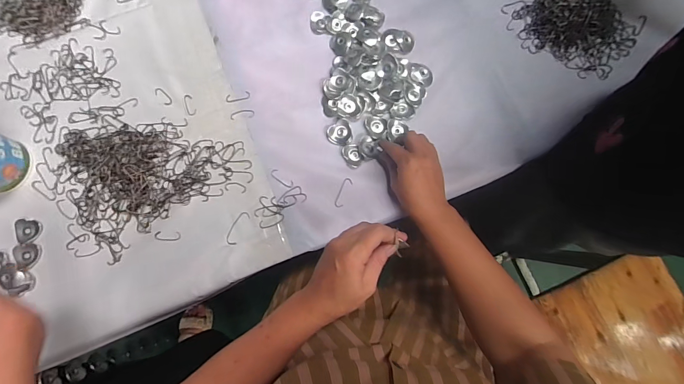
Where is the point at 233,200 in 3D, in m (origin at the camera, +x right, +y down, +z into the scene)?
(-0.158, 0.013, 0.500)

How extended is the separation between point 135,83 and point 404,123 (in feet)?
1.37

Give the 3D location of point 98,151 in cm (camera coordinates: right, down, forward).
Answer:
(-35.7, -6.0, 50.3)

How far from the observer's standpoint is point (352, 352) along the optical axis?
0.36 m

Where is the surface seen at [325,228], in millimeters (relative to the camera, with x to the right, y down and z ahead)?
(-23, 53, 496)

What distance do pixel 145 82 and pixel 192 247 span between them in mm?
268

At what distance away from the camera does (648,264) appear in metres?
0.62

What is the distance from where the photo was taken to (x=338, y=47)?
537mm

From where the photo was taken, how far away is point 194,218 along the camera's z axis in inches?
19.56

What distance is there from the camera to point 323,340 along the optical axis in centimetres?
44.7

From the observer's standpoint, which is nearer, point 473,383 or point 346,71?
point 473,383

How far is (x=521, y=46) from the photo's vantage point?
541 mm

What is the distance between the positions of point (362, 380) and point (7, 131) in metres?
0.61

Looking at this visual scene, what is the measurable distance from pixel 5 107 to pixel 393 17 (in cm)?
61.4

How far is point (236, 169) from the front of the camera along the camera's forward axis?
0.51 metres

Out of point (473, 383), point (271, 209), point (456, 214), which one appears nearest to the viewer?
point (473, 383)

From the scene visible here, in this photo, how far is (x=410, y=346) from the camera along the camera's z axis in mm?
426

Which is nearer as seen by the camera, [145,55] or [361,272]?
[361,272]

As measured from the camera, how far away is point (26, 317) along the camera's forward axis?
12.81 inches

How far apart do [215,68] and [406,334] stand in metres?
0.48

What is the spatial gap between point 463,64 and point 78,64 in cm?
60.0

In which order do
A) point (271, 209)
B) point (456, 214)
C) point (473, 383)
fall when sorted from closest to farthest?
point (473, 383) → point (456, 214) → point (271, 209)

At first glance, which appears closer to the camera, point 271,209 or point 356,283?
point 356,283
